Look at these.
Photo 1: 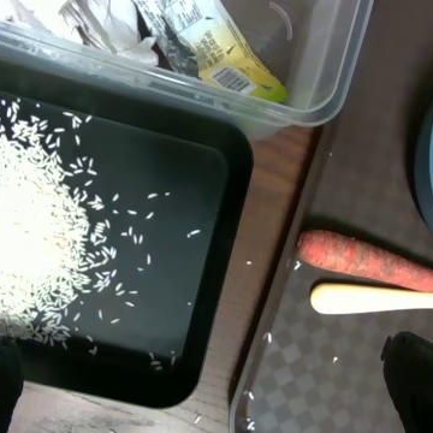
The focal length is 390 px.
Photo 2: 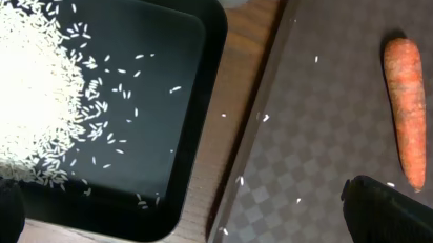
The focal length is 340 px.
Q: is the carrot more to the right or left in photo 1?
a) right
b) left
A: a
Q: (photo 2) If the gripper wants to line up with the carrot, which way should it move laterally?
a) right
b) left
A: a
